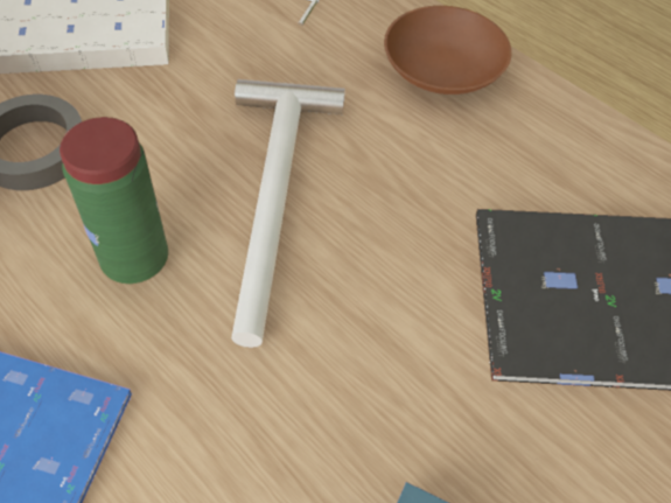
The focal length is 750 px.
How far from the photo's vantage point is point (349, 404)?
1.941 feet

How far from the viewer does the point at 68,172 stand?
534 millimetres

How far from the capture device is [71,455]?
0.547 m

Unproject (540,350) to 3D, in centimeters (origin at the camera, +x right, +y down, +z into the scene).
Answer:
(16.7, 8.0, 61.5)

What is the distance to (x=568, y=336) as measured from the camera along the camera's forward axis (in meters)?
0.624

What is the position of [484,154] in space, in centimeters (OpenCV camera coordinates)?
(14.8, -9.6, 74.8)

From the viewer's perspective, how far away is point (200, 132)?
2.460ft

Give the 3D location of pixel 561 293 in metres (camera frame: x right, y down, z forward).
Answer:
(0.193, 0.036, 0.647)

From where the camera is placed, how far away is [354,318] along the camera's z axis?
2.087 ft

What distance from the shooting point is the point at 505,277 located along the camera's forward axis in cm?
65.4

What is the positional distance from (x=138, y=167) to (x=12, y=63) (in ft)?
1.085

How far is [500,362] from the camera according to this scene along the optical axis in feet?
1.993

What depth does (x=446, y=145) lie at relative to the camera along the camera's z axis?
0.753 meters
